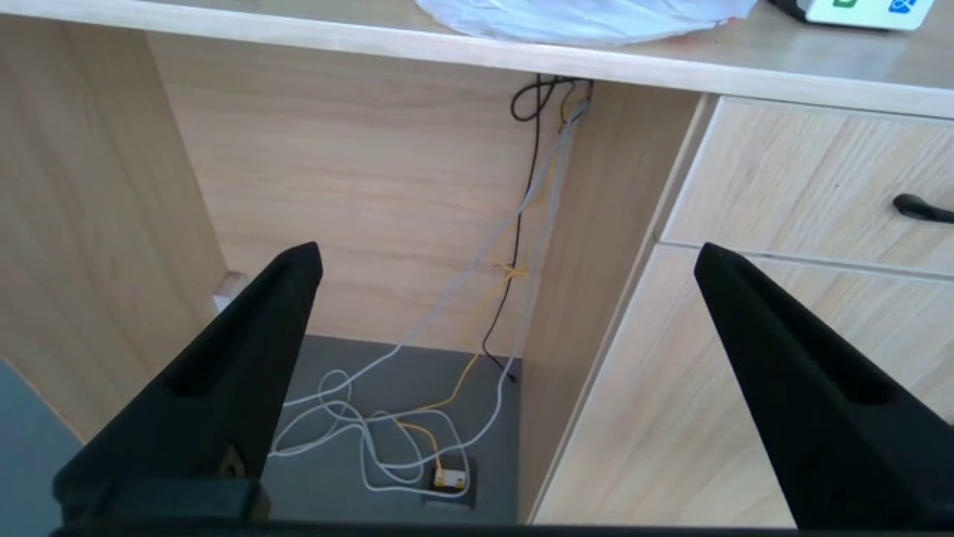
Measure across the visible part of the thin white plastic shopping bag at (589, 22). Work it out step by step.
Real span ≈ 18.8 cm
Opposite edges: (438, 22), (725, 22)
Span in pixels = 725 - 438 = 287 px
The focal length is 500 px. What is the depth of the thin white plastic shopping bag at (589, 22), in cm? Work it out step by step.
Distance from the camera = focal length * real span / span in pixels = 500 * 18.8 / 287 = 32.8 cm
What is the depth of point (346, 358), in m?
1.237
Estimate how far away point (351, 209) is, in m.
1.007
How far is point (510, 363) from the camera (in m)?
1.226
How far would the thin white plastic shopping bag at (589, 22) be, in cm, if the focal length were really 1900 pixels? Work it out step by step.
Distance from the camera = focal length * real span / span in pixels = 1900 * 18.8 / 287 = 124.5 cm
